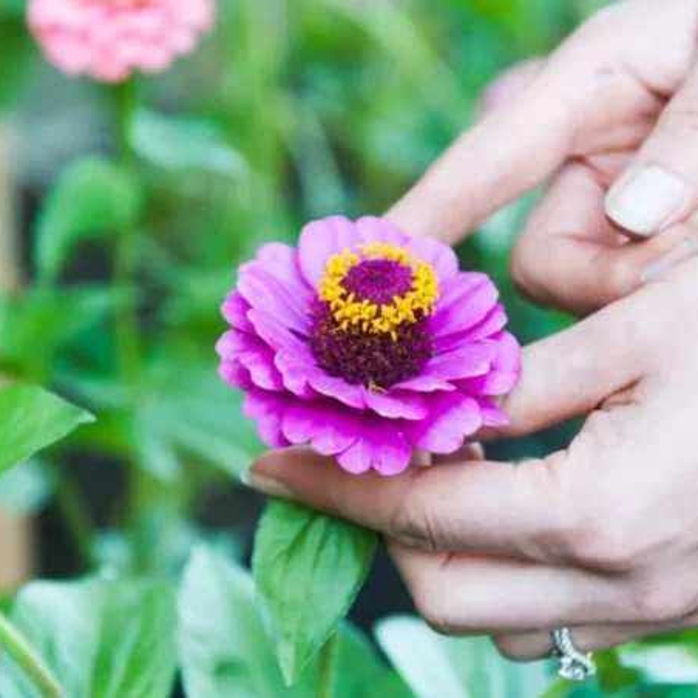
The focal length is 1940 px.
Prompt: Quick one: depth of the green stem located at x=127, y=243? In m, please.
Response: approx. 0.586 m

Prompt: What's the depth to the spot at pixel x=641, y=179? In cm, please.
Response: approx. 42.2 cm

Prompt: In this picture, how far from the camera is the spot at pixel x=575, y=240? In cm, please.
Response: approx. 45.5 cm

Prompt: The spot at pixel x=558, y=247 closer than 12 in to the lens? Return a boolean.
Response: false

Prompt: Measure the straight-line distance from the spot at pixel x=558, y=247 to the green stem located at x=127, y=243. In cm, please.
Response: approx. 17.4 cm

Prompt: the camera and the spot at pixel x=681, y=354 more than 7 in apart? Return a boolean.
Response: true

